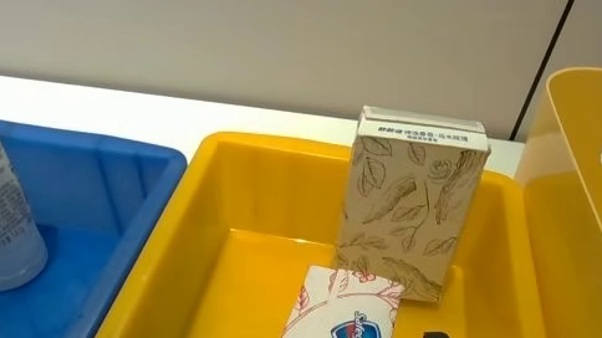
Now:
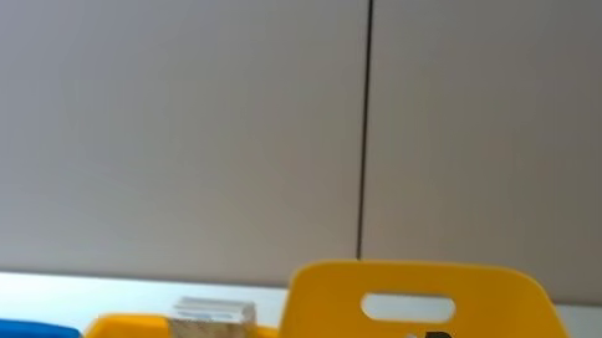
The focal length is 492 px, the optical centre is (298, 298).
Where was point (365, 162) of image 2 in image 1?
out of view
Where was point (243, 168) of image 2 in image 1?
out of view
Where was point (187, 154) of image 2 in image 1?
out of view
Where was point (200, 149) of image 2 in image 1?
out of view
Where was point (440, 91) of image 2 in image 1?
out of view
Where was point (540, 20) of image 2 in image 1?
out of view
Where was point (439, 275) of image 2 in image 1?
out of view
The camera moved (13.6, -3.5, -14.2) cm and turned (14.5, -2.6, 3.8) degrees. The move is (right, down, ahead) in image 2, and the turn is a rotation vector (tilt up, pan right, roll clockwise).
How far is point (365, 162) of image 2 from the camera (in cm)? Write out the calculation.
Match in image 1: out of view, so can't triangulate
Depth by eye: about 50.4 cm
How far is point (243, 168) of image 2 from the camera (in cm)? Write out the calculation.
Match in image 1: out of view, so can't triangulate
Depth by eye: about 52.3 cm
